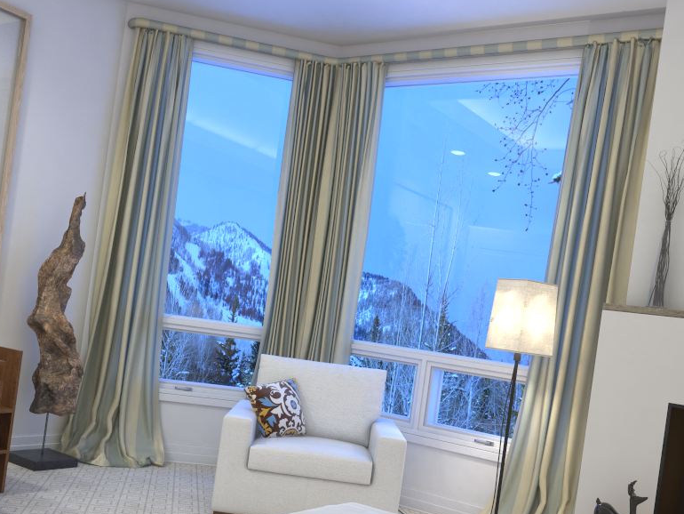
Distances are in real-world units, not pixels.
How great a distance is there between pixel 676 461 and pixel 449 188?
1796mm

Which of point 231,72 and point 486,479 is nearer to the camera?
point 486,479

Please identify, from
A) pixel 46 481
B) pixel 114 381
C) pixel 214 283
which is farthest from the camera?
pixel 214 283

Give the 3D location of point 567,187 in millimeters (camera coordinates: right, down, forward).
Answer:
(1053, -323, 3736)

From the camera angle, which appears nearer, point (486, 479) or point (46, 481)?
point (46, 481)

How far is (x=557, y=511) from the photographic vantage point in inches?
138

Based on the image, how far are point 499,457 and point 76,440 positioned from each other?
2.22m

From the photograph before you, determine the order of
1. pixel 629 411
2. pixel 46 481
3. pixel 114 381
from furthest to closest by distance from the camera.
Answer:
1. pixel 114 381
2. pixel 46 481
3. pixel 629 411

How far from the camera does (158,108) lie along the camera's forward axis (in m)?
4.37

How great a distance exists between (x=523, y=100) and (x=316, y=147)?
119cm

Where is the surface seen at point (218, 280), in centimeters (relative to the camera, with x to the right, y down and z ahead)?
(-72, 14, 455)

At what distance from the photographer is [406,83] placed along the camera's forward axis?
4.47 meters

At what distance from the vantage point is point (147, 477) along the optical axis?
3.89m

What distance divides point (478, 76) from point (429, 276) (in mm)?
1070

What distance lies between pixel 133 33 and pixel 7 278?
1.53 meters

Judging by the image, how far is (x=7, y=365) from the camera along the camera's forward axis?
3.32 metres

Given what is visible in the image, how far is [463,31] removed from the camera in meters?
4.23

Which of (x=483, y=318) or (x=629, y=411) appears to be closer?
(x=629, y=411)

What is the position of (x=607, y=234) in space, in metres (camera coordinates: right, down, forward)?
(1.20, -0.10, 3.59)

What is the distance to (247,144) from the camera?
4.62 meters

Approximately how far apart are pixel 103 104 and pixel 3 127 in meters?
0.63

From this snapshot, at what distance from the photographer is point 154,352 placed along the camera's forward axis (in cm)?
432

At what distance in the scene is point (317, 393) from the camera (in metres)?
3.75
